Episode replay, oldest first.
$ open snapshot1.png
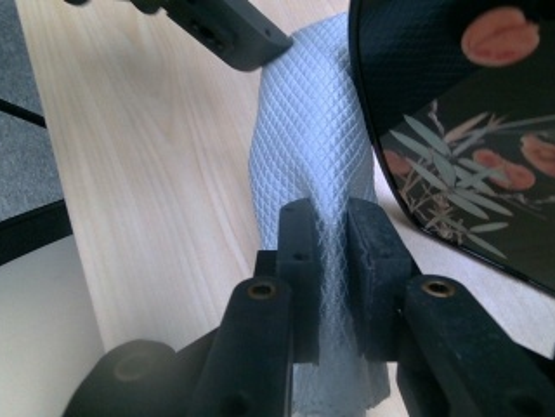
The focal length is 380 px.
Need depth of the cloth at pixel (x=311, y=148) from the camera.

93 millimeters.

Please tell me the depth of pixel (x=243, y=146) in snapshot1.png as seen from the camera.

211 millimeters.

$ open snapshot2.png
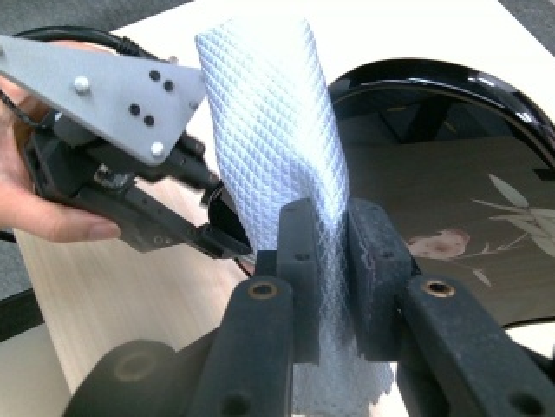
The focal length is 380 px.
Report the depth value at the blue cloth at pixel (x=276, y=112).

98 millimeters.

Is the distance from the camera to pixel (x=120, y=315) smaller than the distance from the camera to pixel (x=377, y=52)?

Yes.

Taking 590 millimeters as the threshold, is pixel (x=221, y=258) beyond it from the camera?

No.

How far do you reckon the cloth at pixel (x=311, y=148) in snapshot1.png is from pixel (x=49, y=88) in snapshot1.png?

224 millimeters.

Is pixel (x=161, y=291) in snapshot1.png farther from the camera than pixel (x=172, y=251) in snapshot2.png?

No.

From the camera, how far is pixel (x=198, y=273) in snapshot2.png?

333 millimeters.

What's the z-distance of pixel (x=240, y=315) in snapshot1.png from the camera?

62 millimeters.

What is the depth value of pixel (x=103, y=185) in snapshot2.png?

199 millimeters.

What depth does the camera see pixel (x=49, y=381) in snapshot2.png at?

363 millimeters.

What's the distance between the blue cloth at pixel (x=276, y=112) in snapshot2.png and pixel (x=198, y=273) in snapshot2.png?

258 millimeters.

